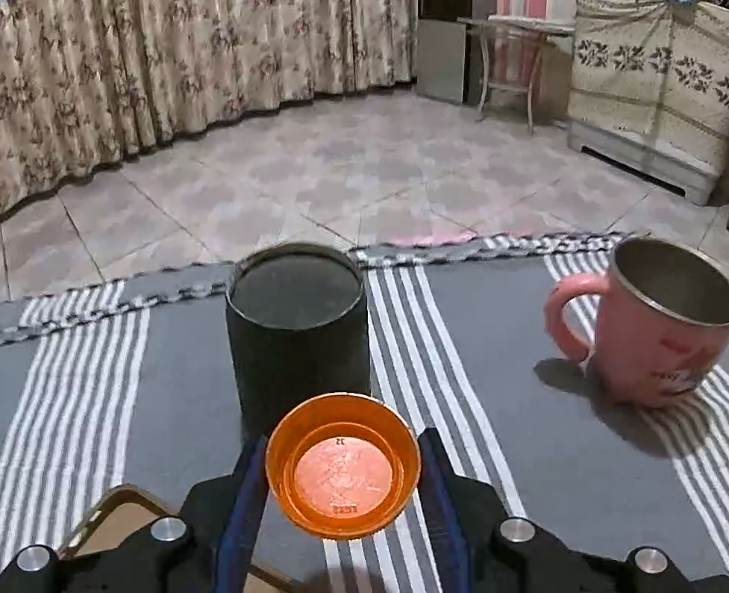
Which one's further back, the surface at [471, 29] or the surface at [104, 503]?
surface at [471, 29]
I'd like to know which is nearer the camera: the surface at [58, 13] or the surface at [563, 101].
surface at [58, 13]
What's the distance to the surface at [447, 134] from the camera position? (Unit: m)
2.05
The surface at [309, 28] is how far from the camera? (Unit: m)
2.22
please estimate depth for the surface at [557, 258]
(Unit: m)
0.32
